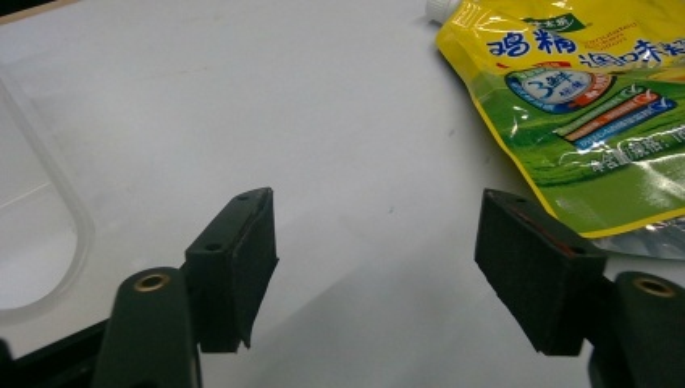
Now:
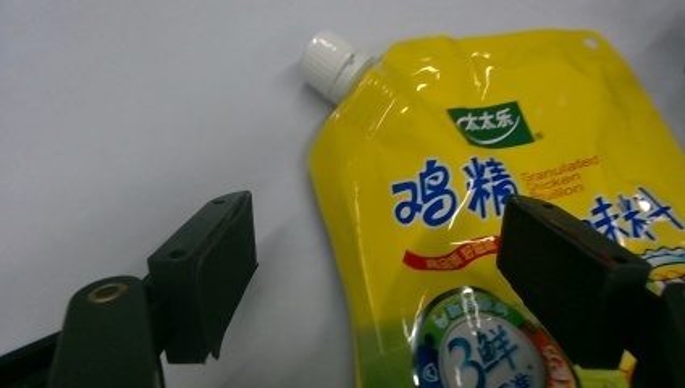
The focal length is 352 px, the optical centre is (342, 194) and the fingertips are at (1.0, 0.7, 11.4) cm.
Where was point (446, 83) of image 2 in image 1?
[516, 4]
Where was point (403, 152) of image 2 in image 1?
[491, 30]
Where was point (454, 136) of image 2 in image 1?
[526, 25]
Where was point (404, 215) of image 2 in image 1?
[495, 53]
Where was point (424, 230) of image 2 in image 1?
[508, 58]
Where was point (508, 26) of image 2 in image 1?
out of view
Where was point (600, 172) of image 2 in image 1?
[639, 30]
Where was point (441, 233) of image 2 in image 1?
[520, 58]
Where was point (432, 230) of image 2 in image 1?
[514, 58]
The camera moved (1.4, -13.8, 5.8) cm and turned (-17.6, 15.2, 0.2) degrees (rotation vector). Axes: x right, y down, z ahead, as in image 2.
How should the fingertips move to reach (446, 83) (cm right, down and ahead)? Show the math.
In image 1: (516, 4)
Lens distortion: small
Without the rotation = (516, 4) rotated by (17.6, -15.2, -0.2) degrees = (437, -138)
Disparity in y = -138 - 83 = -221 px
Pixels from centre = -138 - 194 = -332 px
Depth = (focal length · move down - pixels from centre · move ahead) / disparity = (352 · (-13.8) - (-332) · 5.8) / (-221) = (-4857.6 - (-1925.6)) / (-221) = -2932 / (-221) = 13.3 cm
Right of the camera = (x - centre x) · depth / focal length = (446 - 342) · 13.3 / 352 = 3.9 cm
Down from the camera = (y - centre y) · depth / focal length = (83 - 194) · 13.3 / 352 = -4.2 cm
From the fingertips = (right, down, depth) - fingertips = (3.9, -4.2, 13.3) - (1.0, 0.7, 11.4) = (2.9, -4.9, 1.9) cm
Between the fingers? no
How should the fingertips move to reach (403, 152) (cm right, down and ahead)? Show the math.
In image 1: (491, 30)
Lens distortion: small
Without the rotation = (491, 30) rotated by (17.6, -15.2, -0.2) degrees = (408, -108)
Disparity in y = -108 - 152 = -260 px
Pixels from centre = -108 - 194 = -302 px
Depth = (focal length · move down - pixels from centre · move ahead) / disparity = (352 · (-13.8) - (-302) · 5.8) / (-260) = (-4857.6 - (-1751.6)) / (-260) = -3106 / (-260) = 11.9 cm
Right of the camera = (x - centre x) · depth / focal length = (403 - 342) · 11.9 / 352 = 2.1 cm
Down from the camera = (y - centre y) · depth / focal length = (152 - 194) · 11.9 / 352 = -1.4 cm
From the fingertips = (right, down, depth) - fingertips = (2.1, -1.4, 11.9) - (1.0, 0.7, 11.4) = (1.1, -2.1, 0.5) cm
Between the fingers? no
